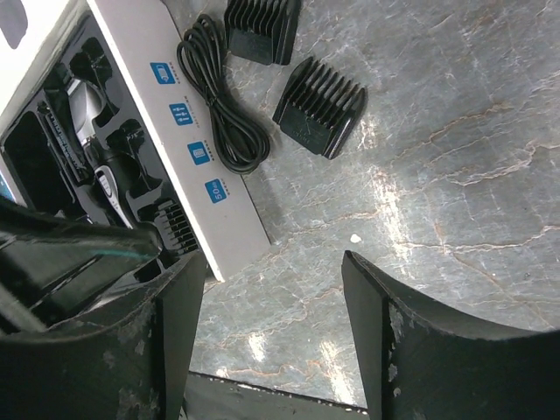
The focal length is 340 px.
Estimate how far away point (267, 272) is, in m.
0.290
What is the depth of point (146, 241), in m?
0.244
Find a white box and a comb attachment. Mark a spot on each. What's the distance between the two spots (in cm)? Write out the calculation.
White box: pixel (141, 34), depth ≈ 22.7 cm
Comb attachment: pixel (321, 105), depth ≈ 20.6 cm
Difference in the image plane ≈ 13.0 cm
Depth difference = 22.7 − 20.6 = 2.1 cm
Straight-line distance = √(difference in the image plane² + depth difference²) = √(13.0² + 2.1²) = 13.2 cm
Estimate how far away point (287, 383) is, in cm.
32.5
